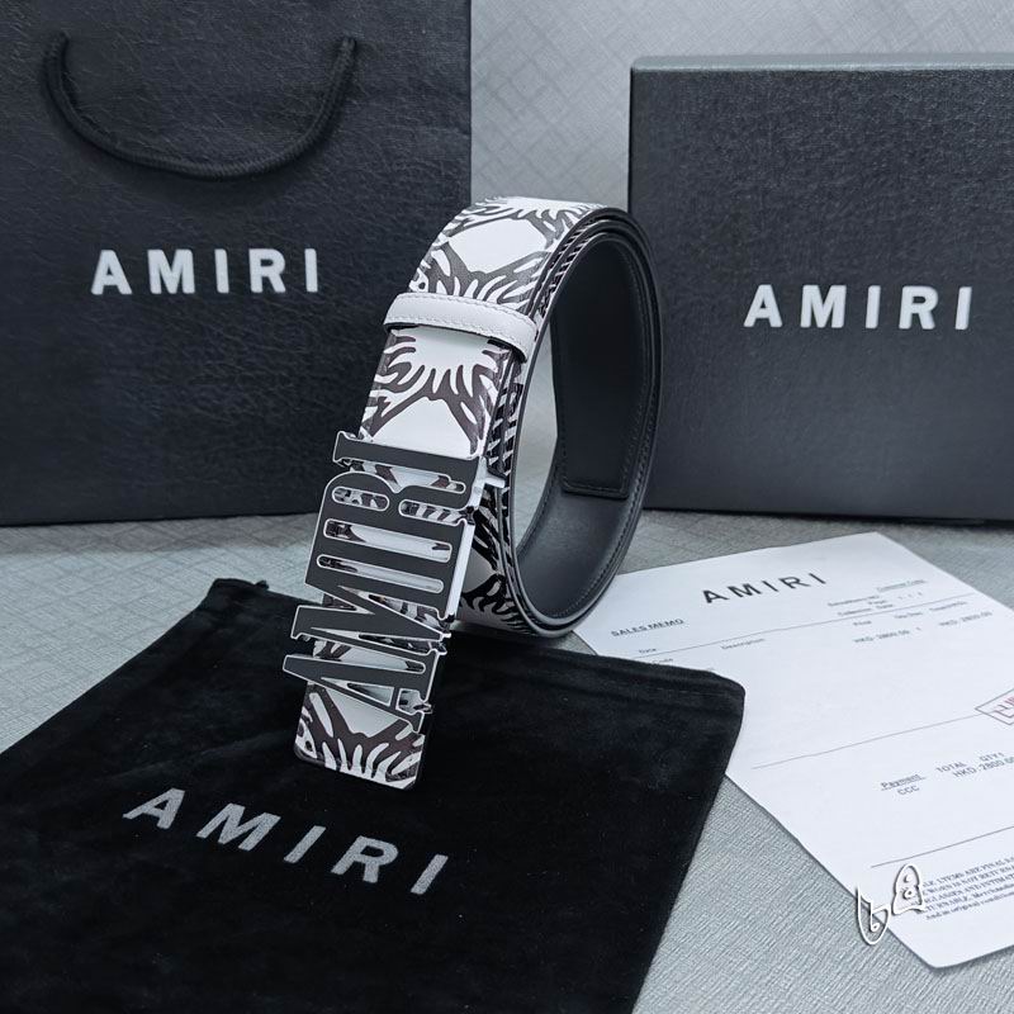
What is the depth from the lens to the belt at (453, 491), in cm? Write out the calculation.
Edge pixels: (556, 200), (409, 786)
Physical size across the view ~ 20.3 cm
Size in the image = sqrt((556 - 409)**2 + (786 - 200)**2) = 604 px
Focal length ~ 1290 px
Depth = focal length * physical size / size in the image = 1290 * 20.3 / 604 = 43.4 cm
